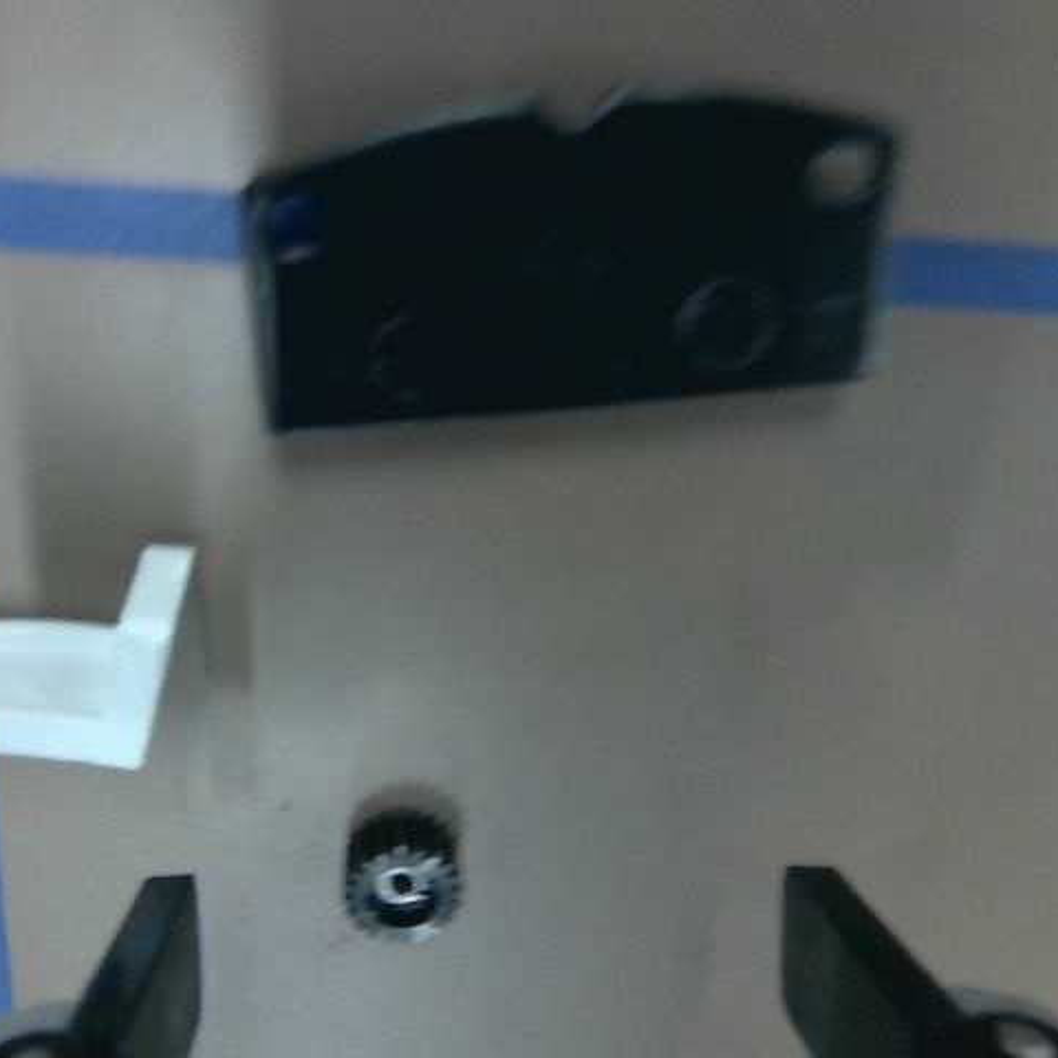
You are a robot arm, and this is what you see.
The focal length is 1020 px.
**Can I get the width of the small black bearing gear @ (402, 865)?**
2.1 centimetres

